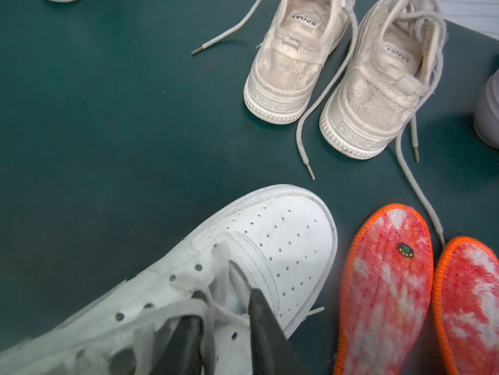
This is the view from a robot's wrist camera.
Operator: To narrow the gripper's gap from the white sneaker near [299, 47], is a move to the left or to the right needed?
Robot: right
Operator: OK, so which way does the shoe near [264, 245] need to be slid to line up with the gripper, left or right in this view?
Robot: left
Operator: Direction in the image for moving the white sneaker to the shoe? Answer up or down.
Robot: down
